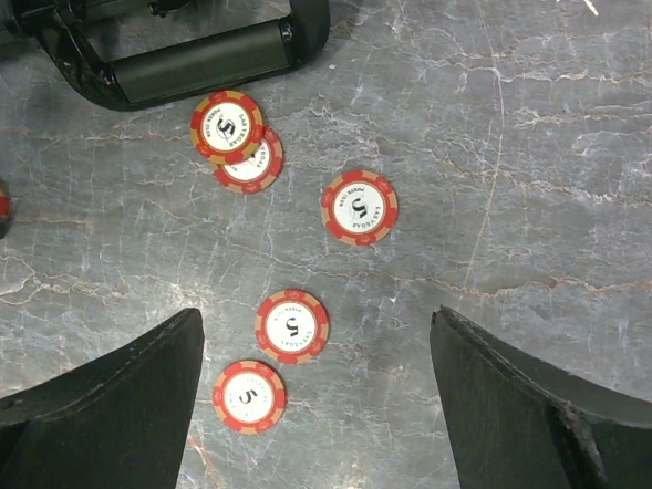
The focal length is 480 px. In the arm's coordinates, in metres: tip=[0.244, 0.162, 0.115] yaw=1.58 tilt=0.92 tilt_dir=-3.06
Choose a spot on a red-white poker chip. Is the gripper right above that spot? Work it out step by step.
Red-white poker chip: at (292, 321)
Going straight down, the gripper lands at: (336, 299)
Error right in the picture: about -0.023 m
Error up in the picture: about -0.011 m
Picture right, in the arm's axes = (cos(yaw), sin(yaw)) = (cos(1.58), sin(1.58)) = (-0.009, 1.000)
Picture up, in the arm's axes = (-sin(yaw), cos(yaw)) = (-1.000, -0.009)
Move = error right * picture right + error up * picture up = -0.023 * (-0.009, 1.000) + (-0.011) * (-1.000, -0.009) = (0.011, -0.023) m
Goal = tip + move = (0.244, 0.162) + (0.011, -0.023) = (0.255, 0.139) m
Distance to move = sqrt(0.011^2 + (-0.023)^2) = 0.025 m
Lined up (within 0.02 m)? 0.025 >= 0.02, so no
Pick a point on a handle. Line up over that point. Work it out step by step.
Handle: at (242, 55)
Going straight down, the gripper lands at: (336, 299)
Error right in the picture: about -0.045 m
Error up in the picture: about 0.123 m
Picture right, in the arm's axes = (cos(yaw), sin(yaw)) = (cos(1.58), sin(1.58)) = (-0.009, 1.000)
Picture up, in the arm's axes = (-sin(yaw), cos(yaw)) = (-1.000, -0.009)
Move = error right * picture right + error up * picture up = -0.045 * (-0.009, 1.000) + 0.123 * (-1.000, -0.009) = (-0.123, -0.046) m
Goal = tip + move = (0.244, 0.162) + (-0.123, -0.046) = (0.121, 0.116) m
Distance to move = sqrt((-0.123)^2 + (-0.046)^2) = 0.131 m
Lined up before moving (within 0.02 m)? 0.131 >= 0.02, so no
